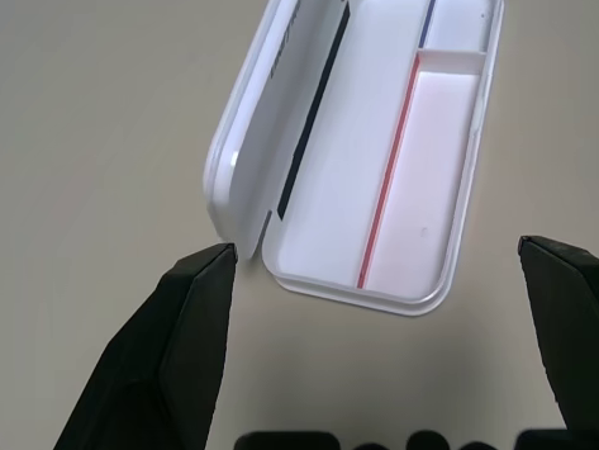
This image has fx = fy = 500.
Which of these is closer to the viewer: point <9, 223> or point <369, 421>? Tell me briefly.

It's point <369, 421>.

Please report the distance between the lens and point <119, 110>. Roughly is fine. Tell me briefly.

Looks like 29 cm.

Which one is more distant from the lens: point <328, 247> or point <133, 193>? Tell me briefly.

The more distant is point <133, 193>.

what is distance of point <36, 5> to the camera
Roughly is fine. Tell me briefly.

Around 35 cm.

Estimate depth: point <195, 417>. Roughly is fine. Tell me briefly.

Close to 9 cm.

How far off is point <119, 110> from point <328, 247>? Roughly is fine. Tell me briefly.

I get 15 cm.

